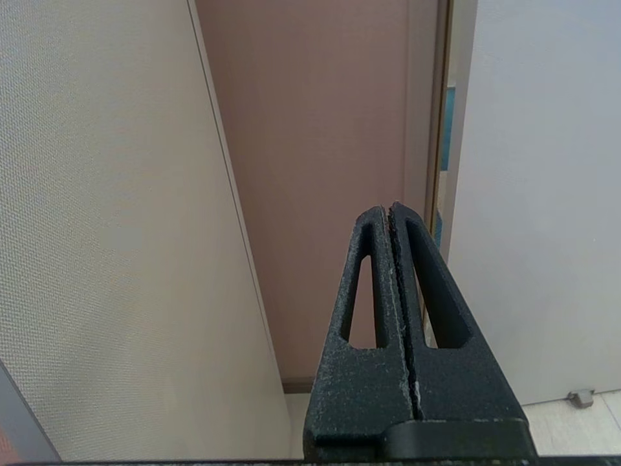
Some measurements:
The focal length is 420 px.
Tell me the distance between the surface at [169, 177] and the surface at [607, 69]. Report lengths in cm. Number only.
49.3

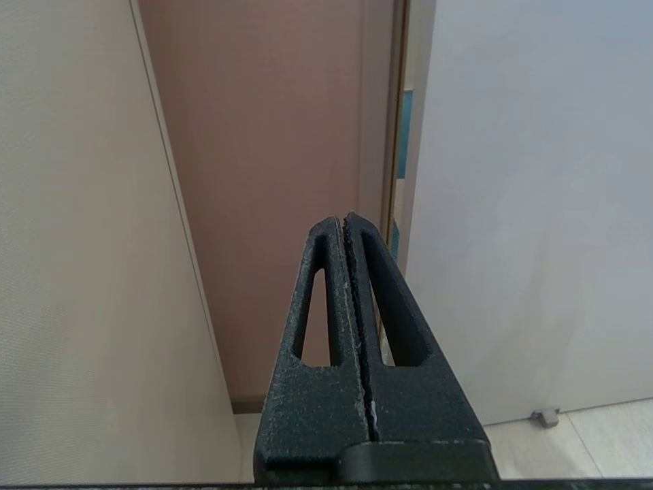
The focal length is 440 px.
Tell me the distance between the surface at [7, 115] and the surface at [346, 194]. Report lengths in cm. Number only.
50.5

